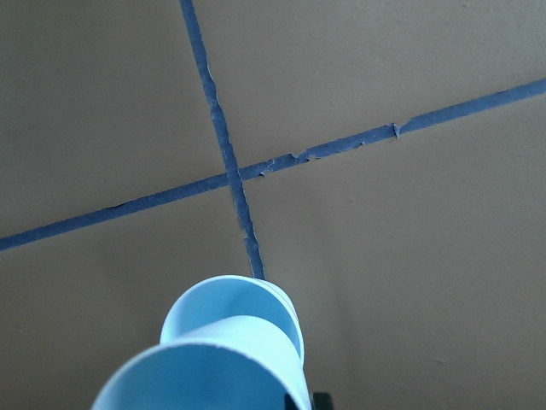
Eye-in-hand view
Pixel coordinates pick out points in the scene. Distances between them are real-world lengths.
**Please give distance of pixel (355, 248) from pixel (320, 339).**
roughly 2.7 inches

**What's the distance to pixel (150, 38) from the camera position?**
Somewhere near 12.6 inches.

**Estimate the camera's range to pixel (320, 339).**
Depth: 11.1 inches.

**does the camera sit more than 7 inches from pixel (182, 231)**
yes

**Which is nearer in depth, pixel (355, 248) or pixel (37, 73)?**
Pixel (355, 248) is in front.

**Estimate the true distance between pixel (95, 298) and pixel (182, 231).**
My estimate is 3.3 inches.

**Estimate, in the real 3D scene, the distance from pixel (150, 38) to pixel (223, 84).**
Looks like 2.9 inches.

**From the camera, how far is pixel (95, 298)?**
11.9 inches or so.

